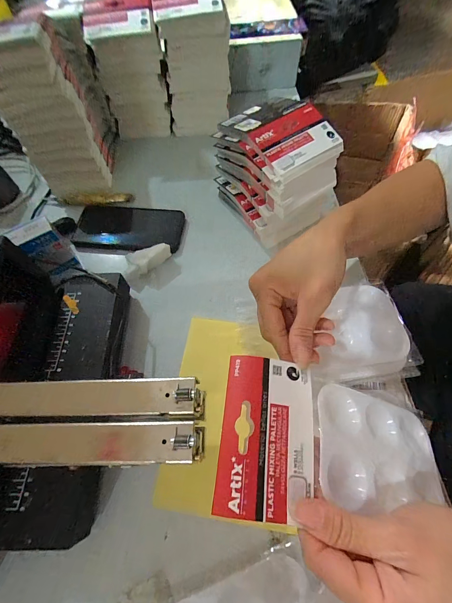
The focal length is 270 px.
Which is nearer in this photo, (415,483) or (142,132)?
(415,483)

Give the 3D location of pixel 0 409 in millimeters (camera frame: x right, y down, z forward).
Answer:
(-171, 82, 202)

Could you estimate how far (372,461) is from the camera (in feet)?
0.663

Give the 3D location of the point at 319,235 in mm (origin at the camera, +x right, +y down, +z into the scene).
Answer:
(73, -52, 216)

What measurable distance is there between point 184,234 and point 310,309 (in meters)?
0.267

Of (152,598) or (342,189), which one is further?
(342,189)

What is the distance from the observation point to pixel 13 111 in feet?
1.192

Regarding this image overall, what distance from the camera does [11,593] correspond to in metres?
0.231

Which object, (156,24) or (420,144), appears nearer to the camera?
(156,24)

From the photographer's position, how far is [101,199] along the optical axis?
1.449 feet

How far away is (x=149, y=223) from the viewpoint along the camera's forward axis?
421 millimetres

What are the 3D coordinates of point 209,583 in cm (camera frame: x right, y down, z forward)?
(-1.4, 23.6, 22.4)

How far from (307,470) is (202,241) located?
1.068 feet

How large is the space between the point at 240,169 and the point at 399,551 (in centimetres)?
38.0

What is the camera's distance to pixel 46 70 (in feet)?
1.141

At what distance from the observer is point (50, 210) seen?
445 millimetres

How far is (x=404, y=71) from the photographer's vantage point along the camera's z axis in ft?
6.697

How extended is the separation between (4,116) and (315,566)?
1.884 feet

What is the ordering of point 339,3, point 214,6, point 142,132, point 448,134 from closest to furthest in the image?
1. point 214,6
2. point 142,132
3. point 339,3
4. point 448,134

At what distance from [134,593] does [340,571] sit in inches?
7.49

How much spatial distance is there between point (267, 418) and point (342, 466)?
6.3cm

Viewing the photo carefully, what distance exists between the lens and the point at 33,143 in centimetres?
40.0

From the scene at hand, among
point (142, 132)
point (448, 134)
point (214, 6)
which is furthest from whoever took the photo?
point (448, 134)
